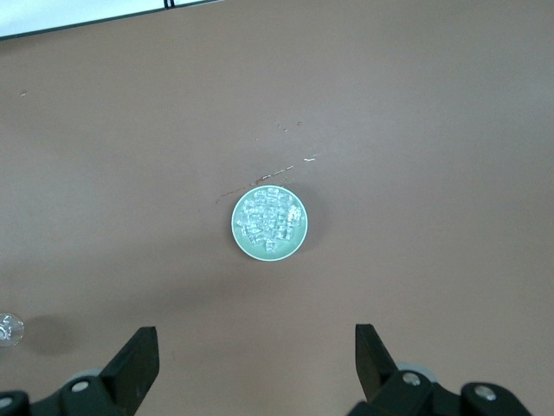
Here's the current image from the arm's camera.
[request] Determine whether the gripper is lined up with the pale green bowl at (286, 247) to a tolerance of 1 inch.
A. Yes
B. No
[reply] B
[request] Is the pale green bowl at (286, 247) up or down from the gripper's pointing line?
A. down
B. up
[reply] A
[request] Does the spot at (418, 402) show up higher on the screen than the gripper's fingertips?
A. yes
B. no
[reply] B
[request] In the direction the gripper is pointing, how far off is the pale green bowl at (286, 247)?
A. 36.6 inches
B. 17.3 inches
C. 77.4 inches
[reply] B
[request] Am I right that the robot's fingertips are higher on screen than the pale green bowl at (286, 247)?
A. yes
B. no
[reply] B
